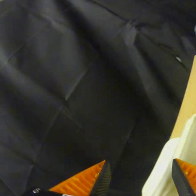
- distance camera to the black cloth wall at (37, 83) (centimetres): 69.8
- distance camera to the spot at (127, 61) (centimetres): 82.4
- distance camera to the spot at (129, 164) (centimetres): 74.0
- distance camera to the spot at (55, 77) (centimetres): 72.5
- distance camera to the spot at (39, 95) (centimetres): 69.2
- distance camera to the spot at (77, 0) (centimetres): 73.4
